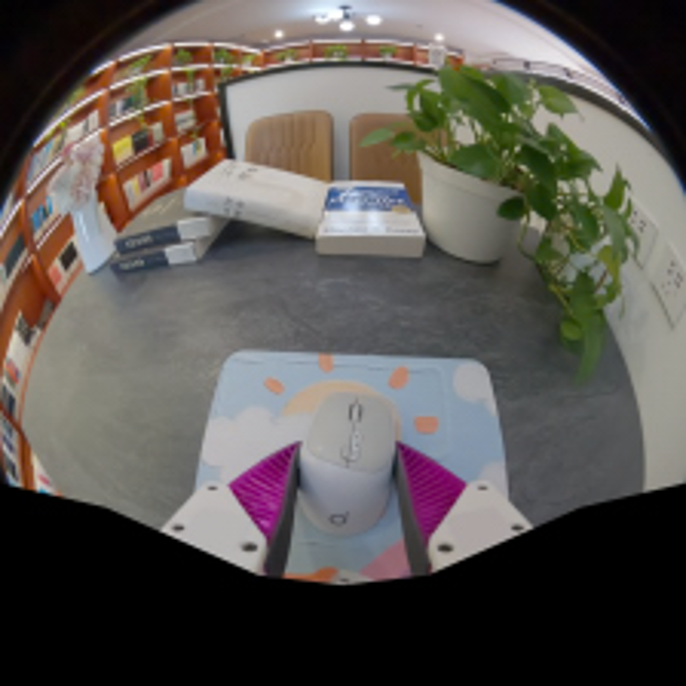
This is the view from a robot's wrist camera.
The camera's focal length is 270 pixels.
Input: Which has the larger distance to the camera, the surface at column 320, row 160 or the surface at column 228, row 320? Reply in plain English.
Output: The surface at column 320, row 160 is farther.
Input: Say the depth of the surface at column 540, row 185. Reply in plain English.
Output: Its depth is about 17.6 cm.
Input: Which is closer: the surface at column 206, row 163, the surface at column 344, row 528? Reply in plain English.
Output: The surface at column 344, row 528 sits closer.
